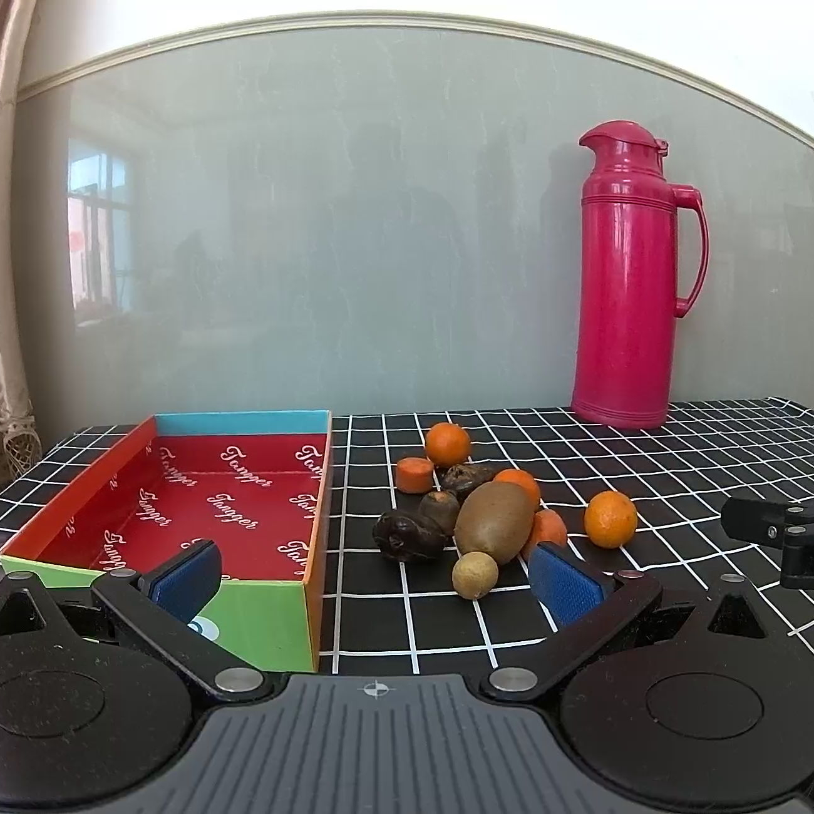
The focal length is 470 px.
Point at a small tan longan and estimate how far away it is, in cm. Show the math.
Position in the image: (475, 574)
Opposite edges: (456, 592), (491, 557)
Size in pixels = sqrt((491 - 456)^2 + (592 - 557)^2) = 49 px
Actual size: about 2.7 cm
Depth = focal length * actual size / size in pixels = 470 * 2.7 / 49 = 25.9 cm
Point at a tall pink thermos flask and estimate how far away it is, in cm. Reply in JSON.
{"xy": [633, 275], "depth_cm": 46.1}
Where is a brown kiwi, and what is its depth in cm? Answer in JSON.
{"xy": [494, 522], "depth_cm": 26.5}
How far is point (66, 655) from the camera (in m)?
0.056
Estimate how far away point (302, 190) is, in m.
0.518
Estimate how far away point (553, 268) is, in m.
0.561
